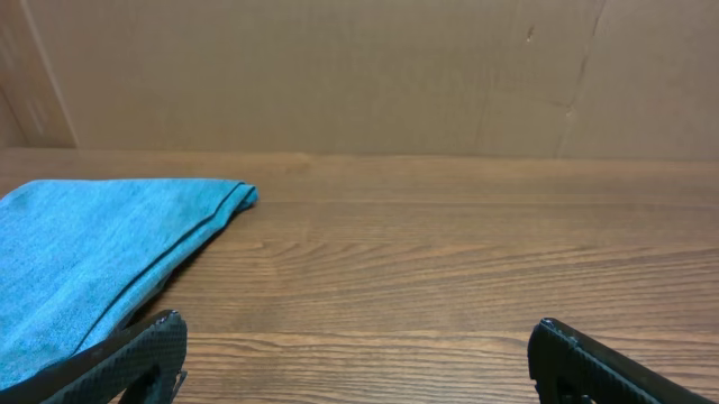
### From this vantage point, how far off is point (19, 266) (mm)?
around 324 mm

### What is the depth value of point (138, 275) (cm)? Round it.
around 30 cm

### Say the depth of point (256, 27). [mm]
around 520 mm

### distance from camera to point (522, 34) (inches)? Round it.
around 21 in

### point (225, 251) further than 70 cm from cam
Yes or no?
no

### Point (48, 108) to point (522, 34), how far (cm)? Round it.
around 74 cm

